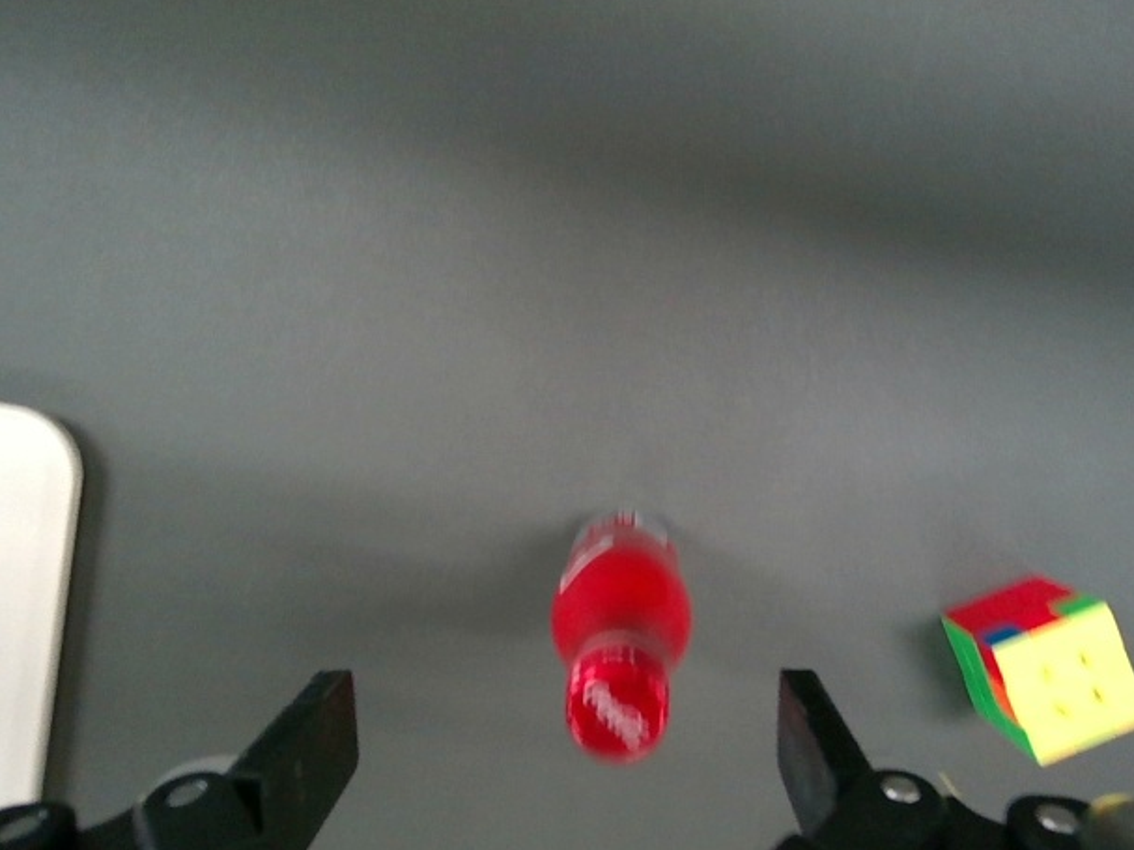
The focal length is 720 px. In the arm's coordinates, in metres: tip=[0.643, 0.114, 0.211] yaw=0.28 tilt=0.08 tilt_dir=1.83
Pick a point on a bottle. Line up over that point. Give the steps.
Bottle: pixel (624, 645)
Spot straight below the gripper: (581, 557)
Gap right in the picture ≈ 0.015 m
Gap up in the picture ≈ -0.012 m
Picture right, in the arm's axes = (cos(yaw), sin(yaw)) = (cos(0.28), sin(0.28)) = (0.961, 0.276)
Picture up, in the arm's axes = (-sin(yaw), cos(yaw)) = (-0.276, 0.961)
Move = gap right * picture right + gap up * picture up = 0.015 * (0.961, 0.276) + (-0.012) * (-0.276, 0.961) = (0.018, -0.007) m
New position = tip + move = (0.643, 0.114) + (0.018, -0.007) = (0.661, 0.107) m
Length of the move = sqrt(0.018^2 + (-0.007)^2) = 0.019 m
Already lined up (within 0.02 m)? 0.019 < 0.02, so yes
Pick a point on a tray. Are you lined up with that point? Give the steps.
Tray: pixel (30, 613)
Spot straight below the gripper: (581, 557)
Gap right in the picture ≈ -0.295 m
Gap up in the picture ≈ -0.045 m
Picture right, in the arm's axes = (cos(yaw), sin(yaw)) = (cos(0.28), sin(0.28)) = (0.961, 0.276)
Picture up, in the arm's axes = (-sin(yaw), cos(yaw)) = (-0.276, 0.961)
Move = gap right * picture right + gap up * picture up = -0.295 * (0.961, 0.276) + (-0.045) * (-0.276, 0.961) = (-0.271, -0.125) m
New position = tip + move = (0.643, 0.114) + (-0.271, -0.125) = (0.372, -0.011) m
Length of the move = sqrt((-0.271)^2 + (-0.125)^2) = 0.298 m
Lined up (within 0.02 m)? 0.298 >= 0.02, so no
